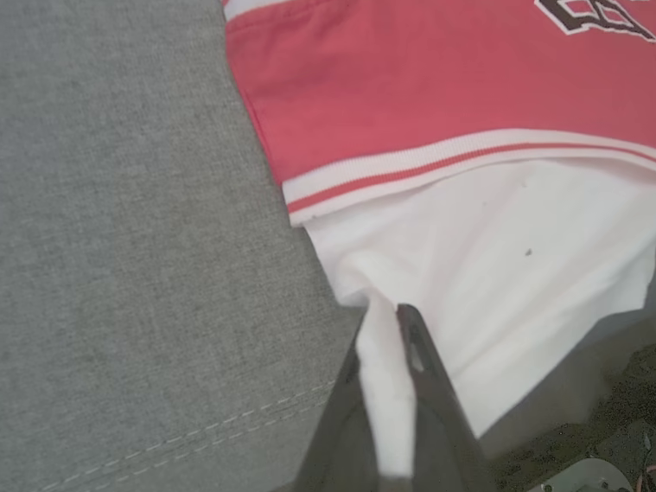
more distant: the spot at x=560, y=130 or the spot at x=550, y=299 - The spot at x=560, y=130.
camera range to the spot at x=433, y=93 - 16.7 centimeters.
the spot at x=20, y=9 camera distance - 16.3 centimeters.
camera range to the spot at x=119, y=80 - 16.2 centimeters.
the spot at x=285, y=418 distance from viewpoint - 15.1 centimeters.
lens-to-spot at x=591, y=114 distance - 16.5 centimeters.
